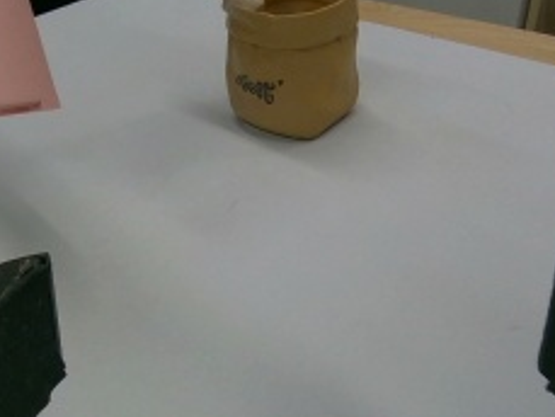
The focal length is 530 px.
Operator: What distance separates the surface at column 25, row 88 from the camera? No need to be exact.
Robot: about 8 in
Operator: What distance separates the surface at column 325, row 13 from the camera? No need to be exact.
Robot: about 11 in
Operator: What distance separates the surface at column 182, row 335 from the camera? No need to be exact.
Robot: about 9 in
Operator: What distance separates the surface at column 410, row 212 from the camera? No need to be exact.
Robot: about 10 in
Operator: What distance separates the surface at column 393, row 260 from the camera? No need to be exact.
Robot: about 9 in
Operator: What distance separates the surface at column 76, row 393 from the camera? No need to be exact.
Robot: about 8 in
